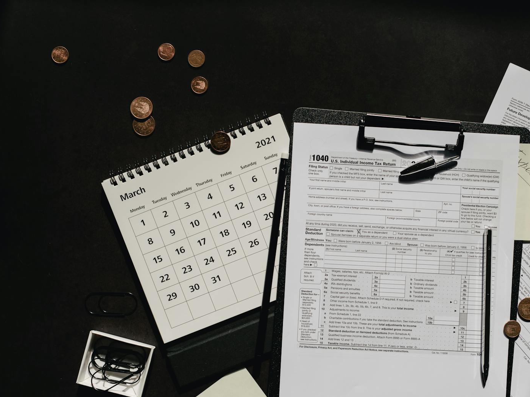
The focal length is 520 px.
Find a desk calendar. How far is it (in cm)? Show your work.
Pixel: (201, 226)
Opposite edges: (163, 340), (260, 119)
Apparent span = √((260 - 163)² + (340 - 119)²) = 241 px
Actual span ≈ 22.5 cm
Distance from the camera = focal length × actual span / apparent span = 520 × 22.5 / 241 = 48.5 cm
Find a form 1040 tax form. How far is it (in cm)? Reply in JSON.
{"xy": [394, 292], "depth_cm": 47.5}
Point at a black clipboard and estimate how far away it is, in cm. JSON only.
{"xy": [280, 295], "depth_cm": 47.3}
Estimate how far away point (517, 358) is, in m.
0.483
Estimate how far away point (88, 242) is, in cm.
48.9
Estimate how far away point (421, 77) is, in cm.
49.3
